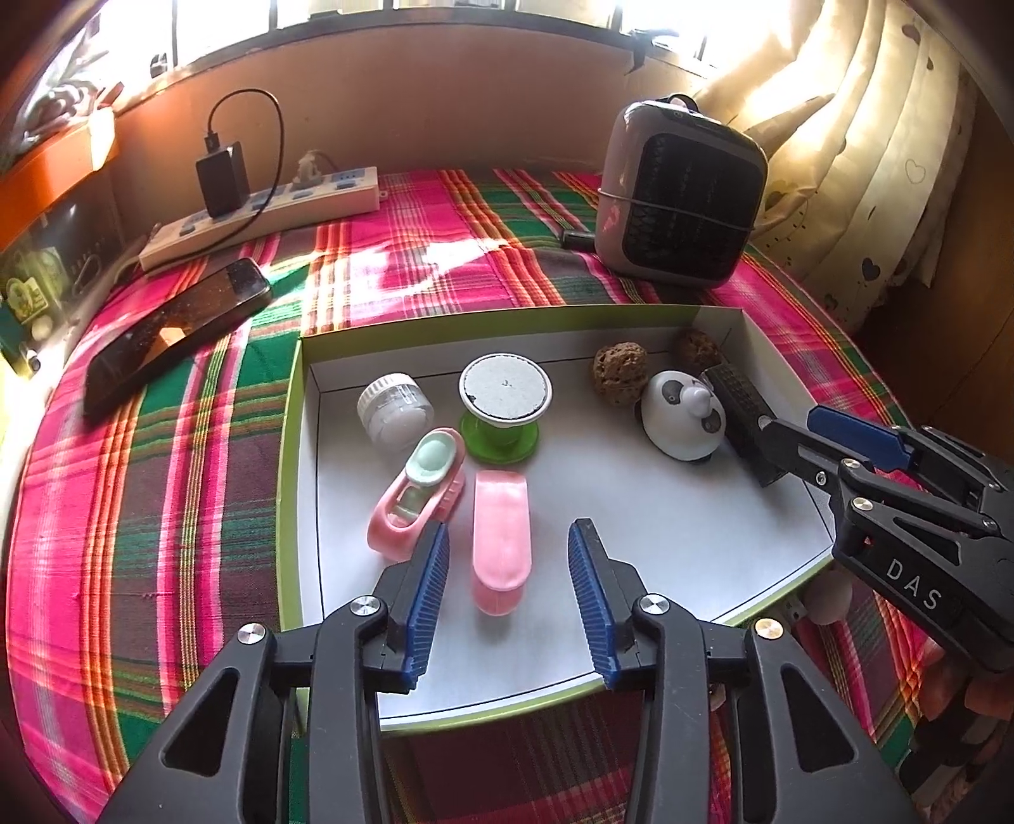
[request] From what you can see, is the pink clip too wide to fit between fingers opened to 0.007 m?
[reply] Yes.
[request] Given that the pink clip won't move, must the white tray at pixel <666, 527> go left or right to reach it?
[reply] left
